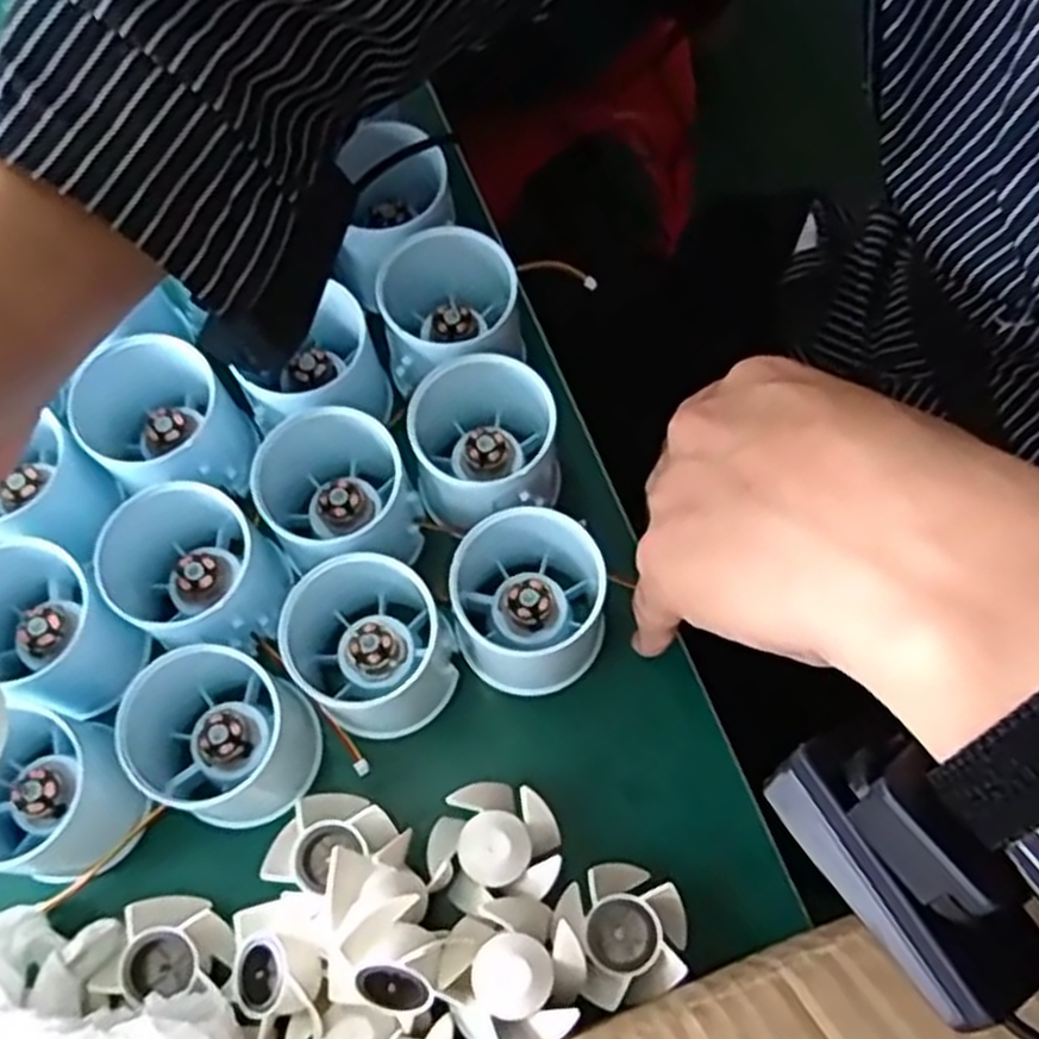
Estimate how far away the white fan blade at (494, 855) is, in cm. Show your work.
Endpoints: (427, 848), (560, 847)
Actual span ~ 4.6 cm
Span in the image = sqrt((560 - 427)**2 + (848 - 847)**2) = 133 px
Focal length ~ 950 px
Distance = focal length * actual span / span in the image = 950 * 4.6 / 133 = 32.9 cm
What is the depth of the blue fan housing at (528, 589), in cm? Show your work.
Endpoints: (528, 506), (528, 697)
Actual span ~ 6.7 cm
Span in the image = 697 - 506 = 191 px
Distance = focal length * actual span / span in the image = 950 * 6.7 / 191 = 33.3 cm
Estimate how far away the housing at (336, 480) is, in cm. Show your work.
Endpoints: (250, 491), (416, 492)
Actual span ~ 6.0 cm
Span in the image = sqrt((416 - 250)**2 + (492 - 491)**2) = 166 px
Distance = focal length * actual span / span in the image = 950 * 6.0 / 166 = 34.3 cm
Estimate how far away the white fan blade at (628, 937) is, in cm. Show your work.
Endpoints: (615, 861), (615, 1011)
Actual span ~ 4.9 cm
Span in the image = 1011 - 861 = 150 px
Distance = focal length * actual span / span in the image = 950 * 4.9 / 150 = 31.0 cm
